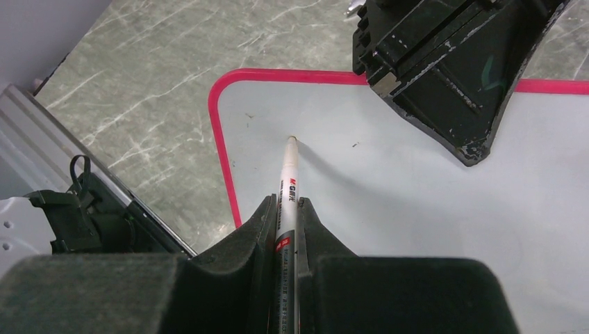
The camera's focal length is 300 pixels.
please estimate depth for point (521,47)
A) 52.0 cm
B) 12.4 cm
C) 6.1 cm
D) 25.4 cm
B)
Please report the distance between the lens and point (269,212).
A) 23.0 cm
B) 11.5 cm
B)
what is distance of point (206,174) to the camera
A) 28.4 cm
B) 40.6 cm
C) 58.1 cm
B)
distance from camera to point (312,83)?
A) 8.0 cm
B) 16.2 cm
B)
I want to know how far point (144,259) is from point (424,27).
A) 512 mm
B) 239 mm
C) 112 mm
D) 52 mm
C)
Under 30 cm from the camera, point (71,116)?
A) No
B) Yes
A)
